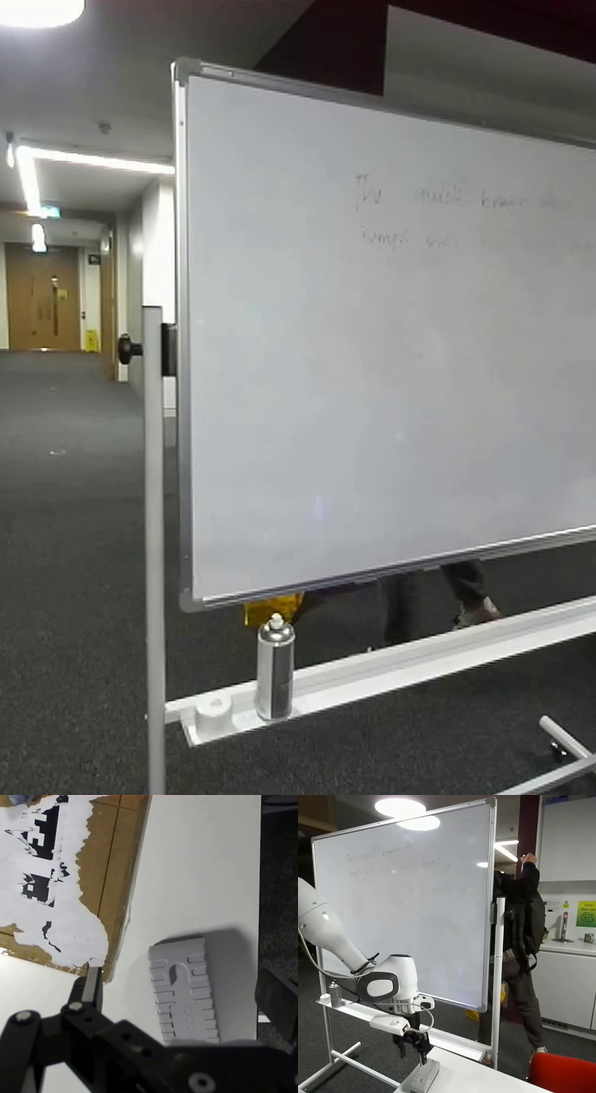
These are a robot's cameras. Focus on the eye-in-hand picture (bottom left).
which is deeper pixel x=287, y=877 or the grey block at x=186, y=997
Pixel x=287, y=877
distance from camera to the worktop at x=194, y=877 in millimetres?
Around 285 mm
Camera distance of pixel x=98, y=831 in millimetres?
Around 277 mm
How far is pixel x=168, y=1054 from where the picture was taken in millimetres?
Around 83 mm
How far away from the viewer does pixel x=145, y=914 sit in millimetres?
Around 299 mm
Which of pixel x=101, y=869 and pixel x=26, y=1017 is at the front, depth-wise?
Pixel x=26, y=1017
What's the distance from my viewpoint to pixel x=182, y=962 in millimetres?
Around 259 mm
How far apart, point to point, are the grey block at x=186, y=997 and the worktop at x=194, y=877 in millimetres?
Around 117 mm
